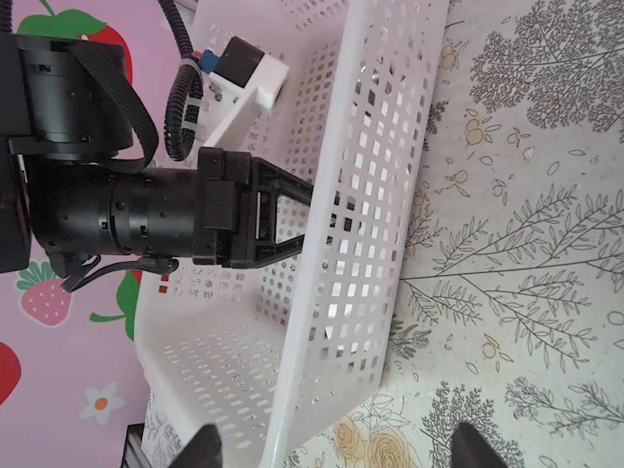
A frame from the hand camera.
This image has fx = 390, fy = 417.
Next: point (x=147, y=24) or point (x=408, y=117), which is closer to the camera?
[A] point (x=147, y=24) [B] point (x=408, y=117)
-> [B] point (x=408, y=117)
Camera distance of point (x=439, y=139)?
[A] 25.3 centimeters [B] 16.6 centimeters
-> [A] 25.3 centimeters
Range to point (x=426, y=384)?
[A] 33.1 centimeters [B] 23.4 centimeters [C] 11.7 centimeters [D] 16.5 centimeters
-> [B] 23.4 centimeters
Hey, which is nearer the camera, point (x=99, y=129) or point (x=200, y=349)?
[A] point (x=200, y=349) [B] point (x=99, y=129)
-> [B] point (x=99, y=129)
